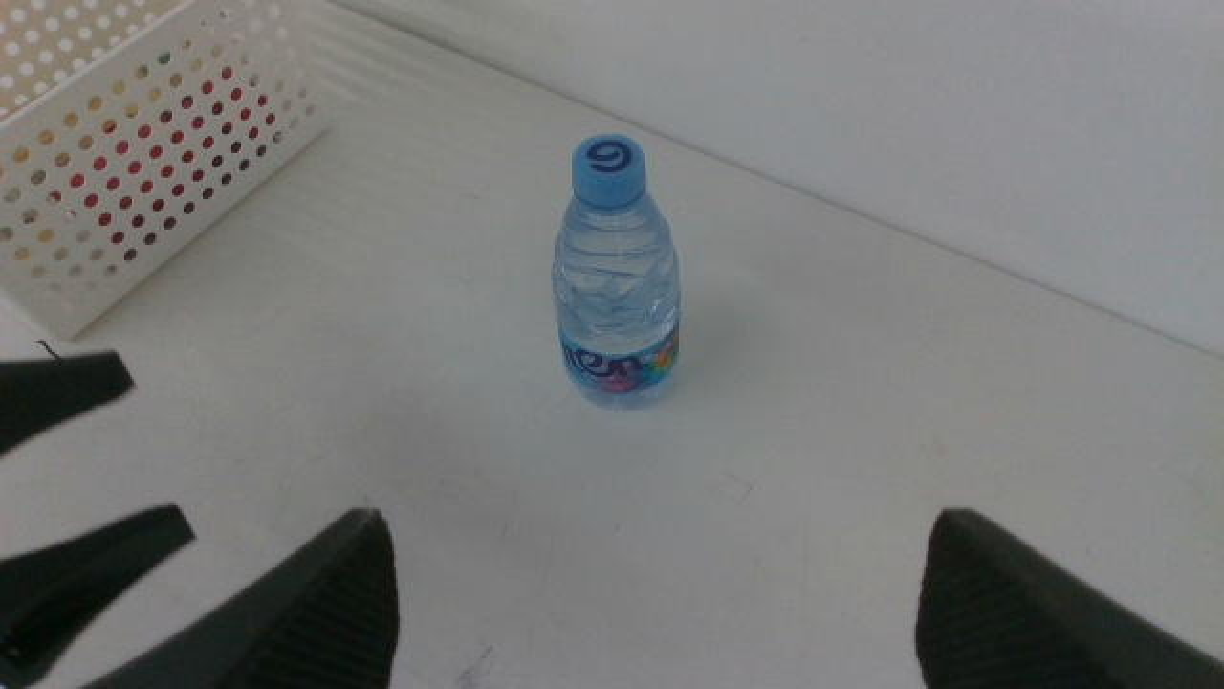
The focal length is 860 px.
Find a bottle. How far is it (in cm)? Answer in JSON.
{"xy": [616, 278], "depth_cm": 39.4}
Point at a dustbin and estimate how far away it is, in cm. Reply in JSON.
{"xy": [155, 134], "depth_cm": 49.3}
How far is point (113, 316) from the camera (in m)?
0.53
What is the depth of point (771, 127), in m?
0.55
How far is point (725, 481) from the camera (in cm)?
45.3
